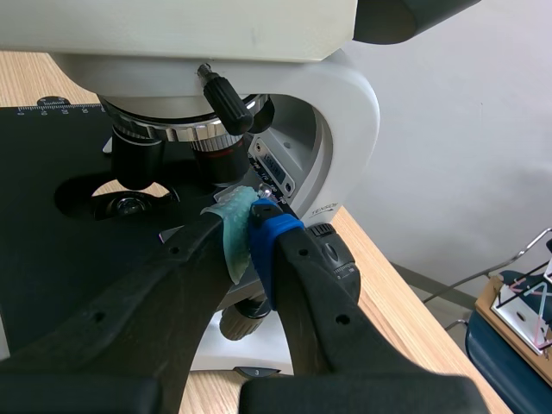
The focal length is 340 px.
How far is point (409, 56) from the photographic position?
889 mm

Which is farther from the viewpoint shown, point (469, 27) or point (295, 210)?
point (469, 27)

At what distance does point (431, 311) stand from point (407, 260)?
0.242m

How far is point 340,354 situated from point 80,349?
0.147 ft

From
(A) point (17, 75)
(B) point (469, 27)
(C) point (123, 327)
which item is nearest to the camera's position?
(C) point (123, 327)

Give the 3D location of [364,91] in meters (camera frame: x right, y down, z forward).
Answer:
(0.036, -0.049, 0.146)

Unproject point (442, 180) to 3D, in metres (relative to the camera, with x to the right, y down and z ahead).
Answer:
(0.550, -0.084, 1.145)

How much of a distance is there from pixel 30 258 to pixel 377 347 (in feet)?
0.419

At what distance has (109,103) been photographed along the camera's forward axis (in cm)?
11.2

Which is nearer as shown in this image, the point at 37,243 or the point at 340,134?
the point at 37,243

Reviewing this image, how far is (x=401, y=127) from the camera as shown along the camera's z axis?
3.384ft

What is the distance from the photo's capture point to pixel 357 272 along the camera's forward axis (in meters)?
0.243

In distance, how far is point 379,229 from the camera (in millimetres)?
1346

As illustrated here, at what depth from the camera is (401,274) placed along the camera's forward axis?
1.491m

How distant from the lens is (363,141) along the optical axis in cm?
18.1

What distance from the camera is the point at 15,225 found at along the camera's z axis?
0.427 feet

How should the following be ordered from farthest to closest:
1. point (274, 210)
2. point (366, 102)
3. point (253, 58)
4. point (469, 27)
point (469, 27) → point (366, 102) → point (274, 210) → point (253, 58)

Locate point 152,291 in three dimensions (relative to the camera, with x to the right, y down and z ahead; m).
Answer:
(-0.028, 0.019, 0.073)

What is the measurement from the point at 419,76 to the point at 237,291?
3.122 feet

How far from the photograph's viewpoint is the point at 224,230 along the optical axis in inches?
4.38

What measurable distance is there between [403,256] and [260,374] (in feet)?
4.090

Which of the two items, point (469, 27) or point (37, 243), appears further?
point (469, 27)
